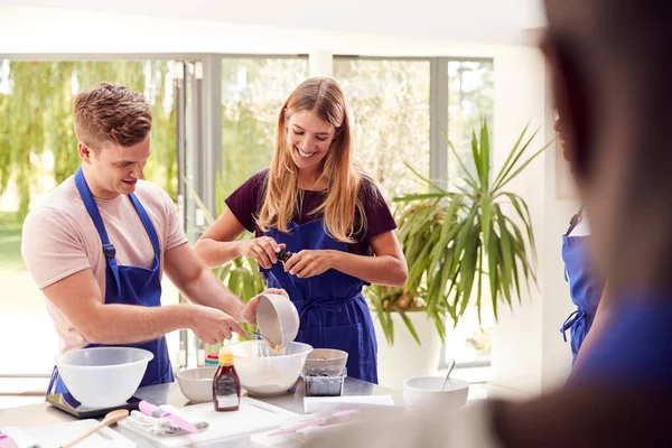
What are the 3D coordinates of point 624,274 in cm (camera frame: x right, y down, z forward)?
(9, 2, 26)

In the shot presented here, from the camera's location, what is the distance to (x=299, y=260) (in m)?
2.72

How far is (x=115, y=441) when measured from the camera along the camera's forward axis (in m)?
1.91

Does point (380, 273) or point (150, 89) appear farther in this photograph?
point (150, 89)

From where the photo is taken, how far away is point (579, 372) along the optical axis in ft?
0.88

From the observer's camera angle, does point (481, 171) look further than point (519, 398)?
Yes

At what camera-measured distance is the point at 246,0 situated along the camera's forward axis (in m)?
4.56

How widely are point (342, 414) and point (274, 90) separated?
18.5 ft

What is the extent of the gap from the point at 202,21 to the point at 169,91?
1.18m

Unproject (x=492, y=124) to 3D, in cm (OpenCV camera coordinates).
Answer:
(113, -72, 623)

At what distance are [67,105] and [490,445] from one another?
19.6ft

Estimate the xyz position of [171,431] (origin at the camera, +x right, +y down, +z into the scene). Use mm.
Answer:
(-374, 473, 1960)

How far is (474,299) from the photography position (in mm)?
5957

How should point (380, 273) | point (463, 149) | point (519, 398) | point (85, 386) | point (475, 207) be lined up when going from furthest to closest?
point (463, 149)
point (475, 207)
point (380, 273)
point (85, 386)
point (519, 398)

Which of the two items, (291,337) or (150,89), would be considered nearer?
(291,337)

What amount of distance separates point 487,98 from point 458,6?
4.97 feet

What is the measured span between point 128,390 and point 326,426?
192 cm

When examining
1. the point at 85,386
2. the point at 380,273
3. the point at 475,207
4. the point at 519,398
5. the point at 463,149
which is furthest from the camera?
the point at 463,149

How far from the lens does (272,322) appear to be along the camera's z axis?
8.21 ft

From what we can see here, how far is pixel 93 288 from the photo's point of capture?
2.25m

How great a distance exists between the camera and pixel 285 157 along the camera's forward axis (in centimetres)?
299

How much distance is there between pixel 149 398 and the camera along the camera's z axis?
7.48 feet

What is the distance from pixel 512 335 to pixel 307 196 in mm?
2862
